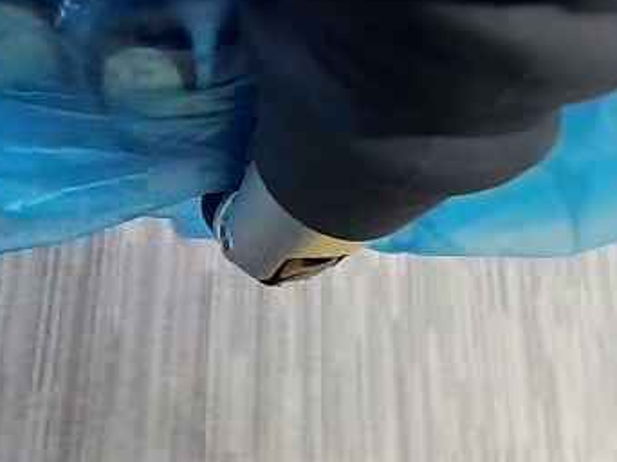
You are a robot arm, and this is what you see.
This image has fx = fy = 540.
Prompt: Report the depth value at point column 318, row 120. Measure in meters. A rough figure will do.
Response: That's 0.10 m.

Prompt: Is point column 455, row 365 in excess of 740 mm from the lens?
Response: yes

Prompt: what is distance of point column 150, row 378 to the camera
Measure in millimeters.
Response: About 740 mm.

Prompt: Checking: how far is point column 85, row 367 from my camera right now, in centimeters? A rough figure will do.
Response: I'd say 69 cm.

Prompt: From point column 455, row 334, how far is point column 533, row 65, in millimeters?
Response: Somewhere around 1110 mm.

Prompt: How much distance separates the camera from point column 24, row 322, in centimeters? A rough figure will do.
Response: Depth: 64 cm.

